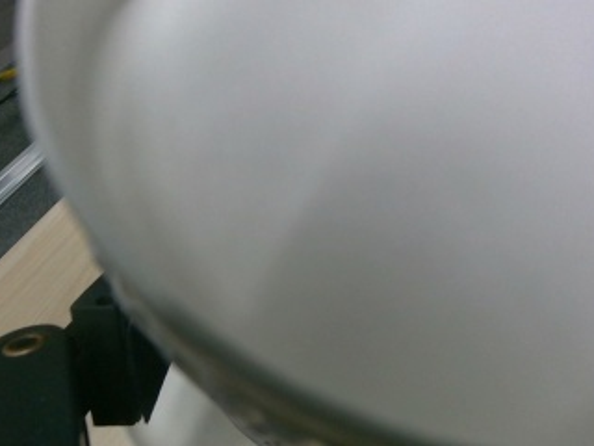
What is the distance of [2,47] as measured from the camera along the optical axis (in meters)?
1.55

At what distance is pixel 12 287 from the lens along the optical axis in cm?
46.3

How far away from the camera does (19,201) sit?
1248 mm

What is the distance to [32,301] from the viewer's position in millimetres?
456

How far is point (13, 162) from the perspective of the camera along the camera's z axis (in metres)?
1.31

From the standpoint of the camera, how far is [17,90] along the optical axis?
1.47m

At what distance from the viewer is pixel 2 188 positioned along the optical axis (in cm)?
125.8

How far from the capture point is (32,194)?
4.139 feet
